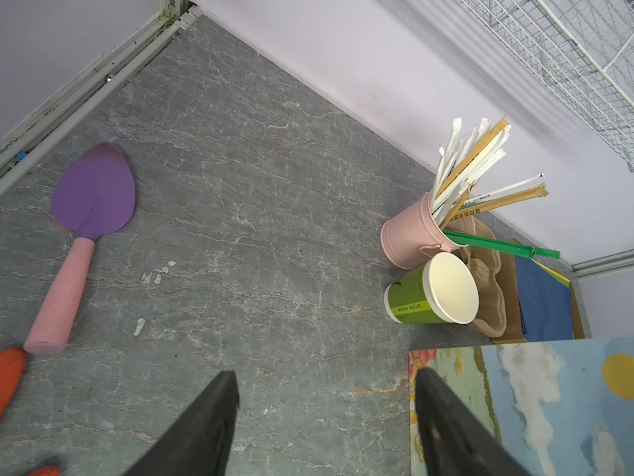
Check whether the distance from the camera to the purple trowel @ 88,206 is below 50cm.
Yes
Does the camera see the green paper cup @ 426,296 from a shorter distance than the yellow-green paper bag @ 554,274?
Yes
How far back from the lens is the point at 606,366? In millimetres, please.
Roughly 202mm from the viewpoint.
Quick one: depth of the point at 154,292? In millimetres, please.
Depth: 300mm.
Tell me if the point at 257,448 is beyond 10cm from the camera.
Yes
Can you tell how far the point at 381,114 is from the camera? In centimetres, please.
That's 57.7cm.
